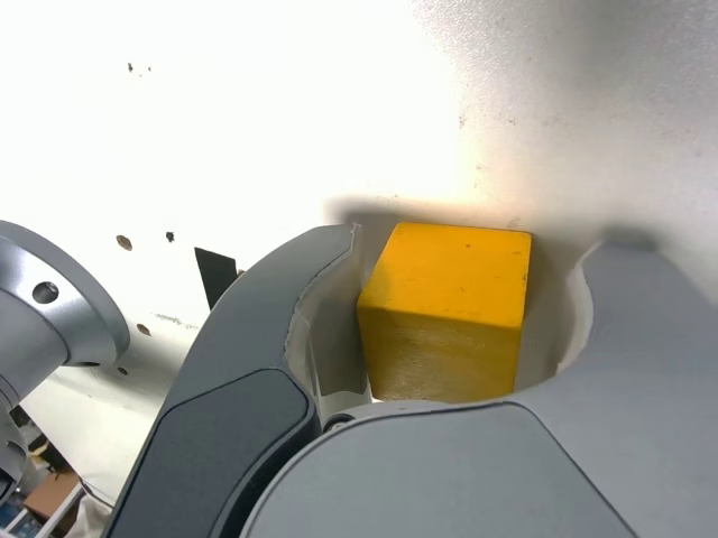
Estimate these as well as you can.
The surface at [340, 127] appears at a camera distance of 127 mm.
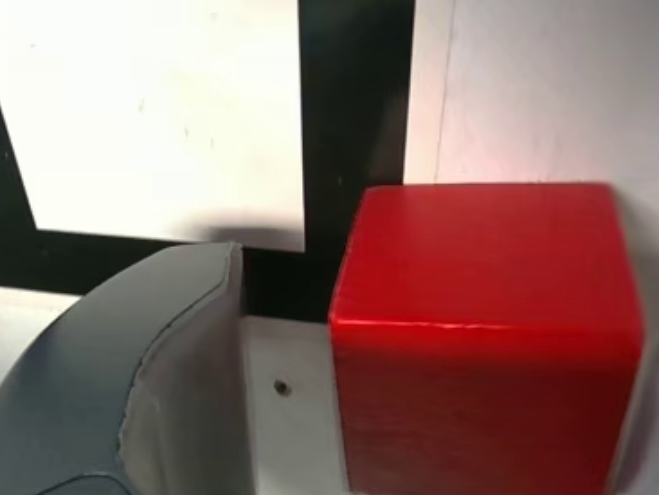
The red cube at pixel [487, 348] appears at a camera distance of 96 mm.
